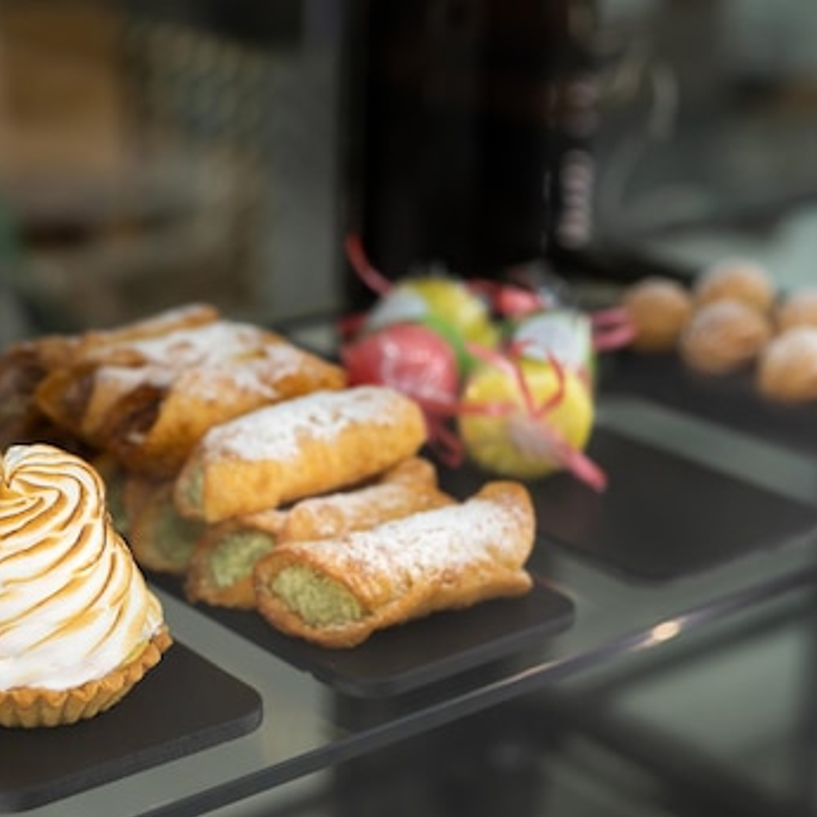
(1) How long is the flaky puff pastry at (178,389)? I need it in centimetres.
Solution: 10.2 cm
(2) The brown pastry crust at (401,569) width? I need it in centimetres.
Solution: 3.3 cm
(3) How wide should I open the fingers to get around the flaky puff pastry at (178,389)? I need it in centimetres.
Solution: 4.6 cm
